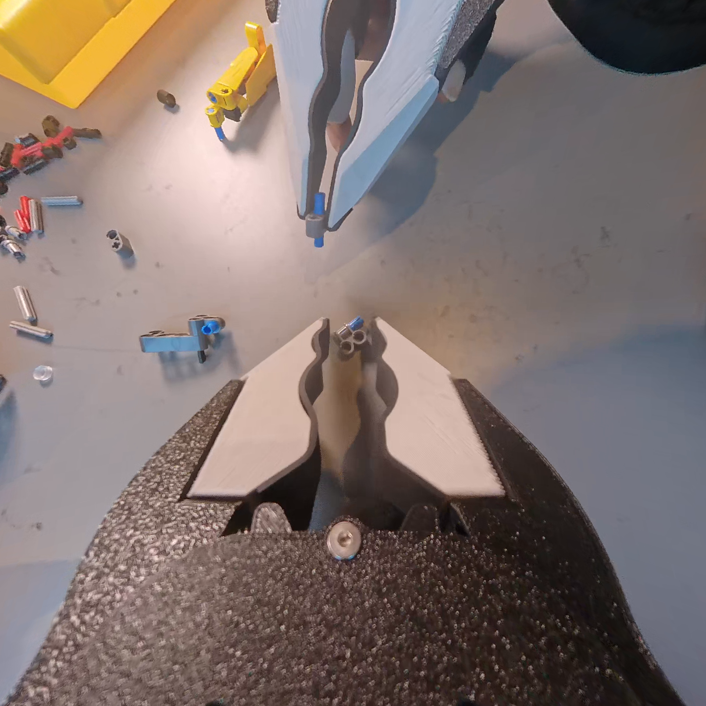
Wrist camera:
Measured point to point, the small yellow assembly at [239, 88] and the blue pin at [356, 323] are 15.9 cm apart.
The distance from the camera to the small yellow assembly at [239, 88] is 17.6 cm.
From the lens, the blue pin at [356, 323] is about 15.3 cm away.
